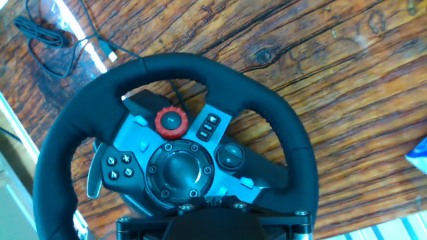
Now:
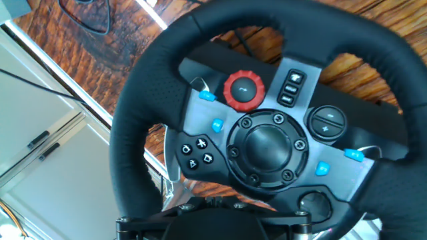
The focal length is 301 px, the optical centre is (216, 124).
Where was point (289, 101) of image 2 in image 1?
[205, 136]
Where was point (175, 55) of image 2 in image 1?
[122, 85]
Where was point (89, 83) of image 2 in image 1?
[31, 120]
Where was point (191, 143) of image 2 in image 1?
[117, 156]
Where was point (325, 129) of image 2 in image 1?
[228, 160]
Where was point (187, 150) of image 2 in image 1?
[112, 161]
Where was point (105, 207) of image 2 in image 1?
out of view
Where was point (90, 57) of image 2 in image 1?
[41, 96]
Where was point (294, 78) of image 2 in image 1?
[211, 119]
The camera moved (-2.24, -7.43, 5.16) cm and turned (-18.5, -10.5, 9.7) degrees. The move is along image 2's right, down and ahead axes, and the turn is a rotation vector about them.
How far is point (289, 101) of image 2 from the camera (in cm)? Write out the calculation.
Match in image 1: (205, 136)
Lens distortion: small
Corrected for the turn = (205, 136) rotated by (18.5, 10.5, -9.7) degrees = (255, 33)
Parallax in y = 33 − 101 = -68 px
Pixels from centre = 33 − 124 = -91 px
Depth = (focal length × move down − pixels from centre × move ahead) ÷ parallax = (301 × (-7.43) − (-91) × 5.16) ÷ (-68) = (-2236.43 − (-469.56)) ÷ (-68) = -1766.87 ÷ (-68) = 26.0 cm
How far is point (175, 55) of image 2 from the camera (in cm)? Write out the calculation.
Match in image 1: (122, 85)
Lens distortion: small
Corrected for the turn = (122, 85) rotated by (18.5, 10.5, -9.7) degrees = (160, -4)
Parallax in y = -4 − 55 = -59 px
Pixels from centre = -4 − 124 = -128 px
Depth = (focal length × move down − pixels from centre × move ahead) ÷ parallax = (301 × (-7.43) − (-128) × 5.16) ÷ (-59) = (-2236.43 − (-660.48)) ÷ (-59) = -1575.95 ÷ (-59) = 26.7 cm
